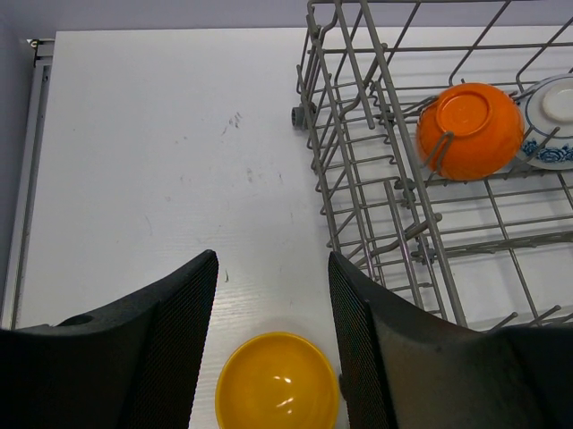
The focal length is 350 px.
distance gripper fingertips→the glossy yellow round bowl at <277, 383>?
Around 10.0 inches, I'd say.
How far to go forward till I'm level with the glossy orange bowl at <484, 121>?
9.1 inches.
Is the dish rack at <382, 219> left or right of the robot hand?
I'm going with right.
